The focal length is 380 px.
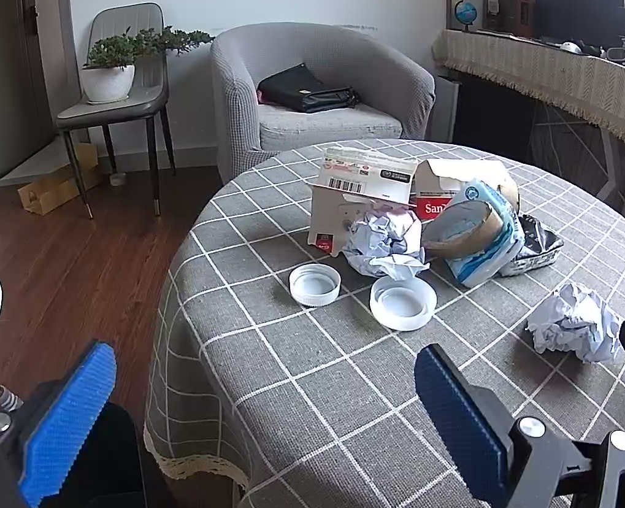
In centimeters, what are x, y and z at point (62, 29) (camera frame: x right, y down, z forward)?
(-112.9, -105.2, 123.6)

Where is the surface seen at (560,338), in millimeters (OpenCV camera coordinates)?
(141, 48, 175)

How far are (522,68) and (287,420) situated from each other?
1.349 m

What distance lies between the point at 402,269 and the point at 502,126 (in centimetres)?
165.6

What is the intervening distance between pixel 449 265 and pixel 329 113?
1.063 m

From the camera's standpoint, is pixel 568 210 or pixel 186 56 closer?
pixel 568 210

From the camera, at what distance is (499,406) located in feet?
0.254

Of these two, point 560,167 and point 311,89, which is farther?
point 560,167

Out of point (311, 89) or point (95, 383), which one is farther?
point (311, 89)

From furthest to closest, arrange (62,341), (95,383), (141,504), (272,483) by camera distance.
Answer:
(62,341)
(141,504)
(272,483)
(95,383)

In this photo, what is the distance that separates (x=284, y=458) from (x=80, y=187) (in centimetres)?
145.5

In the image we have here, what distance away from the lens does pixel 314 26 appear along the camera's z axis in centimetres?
140.1

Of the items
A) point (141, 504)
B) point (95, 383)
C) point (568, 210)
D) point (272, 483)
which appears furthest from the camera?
point (141, 504)

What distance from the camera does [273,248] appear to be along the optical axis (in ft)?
0.898

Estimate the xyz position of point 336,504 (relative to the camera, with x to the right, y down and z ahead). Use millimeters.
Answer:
(13, 104, 132)

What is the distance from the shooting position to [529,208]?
34.8cm

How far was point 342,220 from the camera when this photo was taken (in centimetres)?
28.4

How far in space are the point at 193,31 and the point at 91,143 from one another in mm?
753

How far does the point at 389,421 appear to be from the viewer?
161mm

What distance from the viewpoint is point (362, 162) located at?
287 mm

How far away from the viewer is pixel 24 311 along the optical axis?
86.4 cm

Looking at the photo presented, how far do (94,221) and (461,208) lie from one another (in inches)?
55.97

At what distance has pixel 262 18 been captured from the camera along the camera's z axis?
1395mm
